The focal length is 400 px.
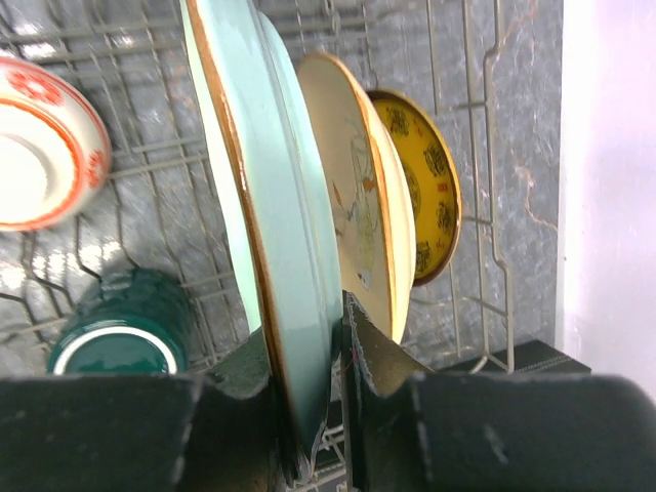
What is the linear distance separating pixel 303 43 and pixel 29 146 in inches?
8.54

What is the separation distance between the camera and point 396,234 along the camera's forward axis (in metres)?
0.176

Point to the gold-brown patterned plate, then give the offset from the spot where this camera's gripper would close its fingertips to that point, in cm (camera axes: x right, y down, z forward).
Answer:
[425, 195], offset (7.3, -5.8, 13.7)

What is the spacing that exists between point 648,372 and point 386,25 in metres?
0.484

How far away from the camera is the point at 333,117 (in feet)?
0.825

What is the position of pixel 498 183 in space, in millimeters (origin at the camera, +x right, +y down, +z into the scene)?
(190, -69, 439)

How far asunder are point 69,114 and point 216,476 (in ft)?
0.892

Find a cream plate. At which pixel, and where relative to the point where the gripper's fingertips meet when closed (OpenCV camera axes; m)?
[365,206], offset (0.026, -0.046, 0.101)

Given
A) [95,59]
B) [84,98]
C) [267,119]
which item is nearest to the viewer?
[267,119]

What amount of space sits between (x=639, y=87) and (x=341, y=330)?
0.459 meters

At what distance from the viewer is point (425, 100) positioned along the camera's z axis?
38.6 cm

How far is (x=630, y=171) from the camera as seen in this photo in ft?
1.390

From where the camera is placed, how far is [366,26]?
0.348 m

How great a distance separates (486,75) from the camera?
1.303 feet

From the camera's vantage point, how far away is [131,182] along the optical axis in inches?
12.36

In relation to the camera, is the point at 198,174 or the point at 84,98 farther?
the point at 198,174

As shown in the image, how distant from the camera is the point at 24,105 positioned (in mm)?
226

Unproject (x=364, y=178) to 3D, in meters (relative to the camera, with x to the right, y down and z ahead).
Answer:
(0.023, -0.041, 0.240)
